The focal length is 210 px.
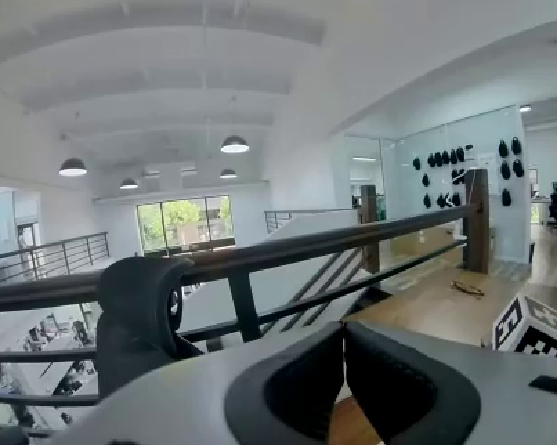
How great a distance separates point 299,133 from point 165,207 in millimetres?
3990

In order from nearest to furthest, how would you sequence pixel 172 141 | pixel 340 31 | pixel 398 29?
pixel 398 29 → pixel 340 31 → pixel 172 141

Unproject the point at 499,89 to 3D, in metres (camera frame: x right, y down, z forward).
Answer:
(2.584, -1.740, 1.357)

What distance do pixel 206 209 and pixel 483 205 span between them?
5.837 metres

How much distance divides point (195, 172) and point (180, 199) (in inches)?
32.15

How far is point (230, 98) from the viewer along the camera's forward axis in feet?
13.523

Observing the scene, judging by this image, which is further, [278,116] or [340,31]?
[278,116]

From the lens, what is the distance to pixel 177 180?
5.491 meters

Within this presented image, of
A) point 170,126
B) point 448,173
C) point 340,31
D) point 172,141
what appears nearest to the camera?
point 340,31

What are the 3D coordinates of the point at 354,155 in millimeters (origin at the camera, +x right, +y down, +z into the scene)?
(1507, -1401, 3958)

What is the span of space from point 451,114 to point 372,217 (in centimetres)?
232.4

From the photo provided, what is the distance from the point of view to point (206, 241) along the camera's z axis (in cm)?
585.9

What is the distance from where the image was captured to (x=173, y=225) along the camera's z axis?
5616 millimetres

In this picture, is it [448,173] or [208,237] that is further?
[208,237]

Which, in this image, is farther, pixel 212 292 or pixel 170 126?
pixel 170 126

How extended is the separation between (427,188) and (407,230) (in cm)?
331.5

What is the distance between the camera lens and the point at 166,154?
5.402 meters

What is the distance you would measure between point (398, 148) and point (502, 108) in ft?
7.127

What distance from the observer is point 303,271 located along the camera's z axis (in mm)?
2213

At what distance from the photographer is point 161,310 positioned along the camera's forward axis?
316 millimetres

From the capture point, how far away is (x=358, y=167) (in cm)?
397.6

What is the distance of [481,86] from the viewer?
1.448 metres

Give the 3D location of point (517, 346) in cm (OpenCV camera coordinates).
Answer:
(20.8, 12.1, 9.3)
